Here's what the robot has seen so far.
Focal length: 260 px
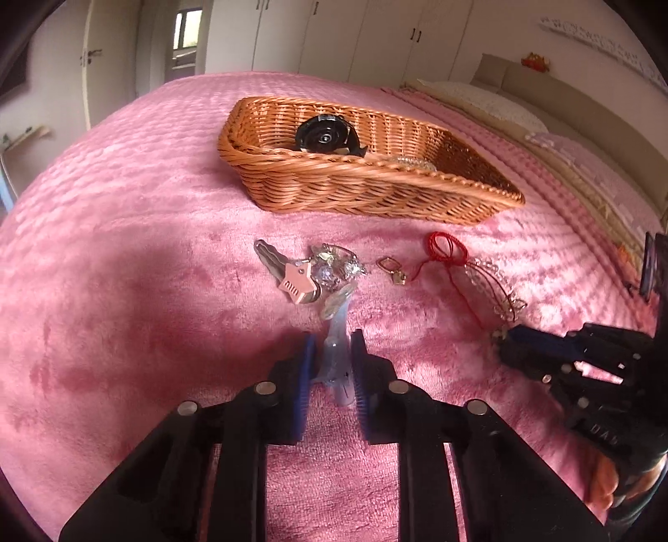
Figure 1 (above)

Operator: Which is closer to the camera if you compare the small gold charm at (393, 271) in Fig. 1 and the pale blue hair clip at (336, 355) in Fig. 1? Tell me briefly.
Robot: The closer one is the pale blue hair clip.
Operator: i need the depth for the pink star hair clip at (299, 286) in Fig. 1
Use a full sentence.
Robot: The camera is 13.9 cm from the pink star hair clip at (299, 286) in Fig. 1.
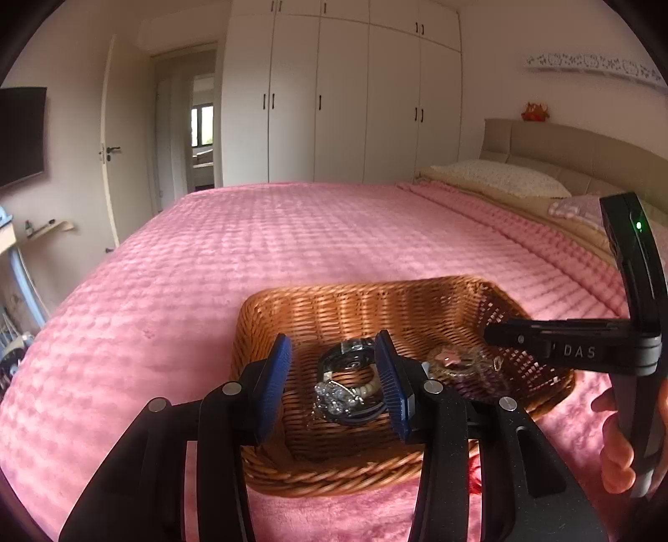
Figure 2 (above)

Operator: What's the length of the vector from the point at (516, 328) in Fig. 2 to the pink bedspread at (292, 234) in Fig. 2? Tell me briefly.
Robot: 48.1 cm or so.
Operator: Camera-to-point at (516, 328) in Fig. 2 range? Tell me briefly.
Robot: It's 15.2 cm away.
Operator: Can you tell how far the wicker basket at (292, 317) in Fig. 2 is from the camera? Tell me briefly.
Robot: About 25.4 cm from the camera.
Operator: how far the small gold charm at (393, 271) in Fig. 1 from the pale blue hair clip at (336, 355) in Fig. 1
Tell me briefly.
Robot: Roughly 7.7 cm.
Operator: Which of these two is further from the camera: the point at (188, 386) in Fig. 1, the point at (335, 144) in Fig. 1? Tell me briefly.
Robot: the point at (335, 144) in Fig. 1
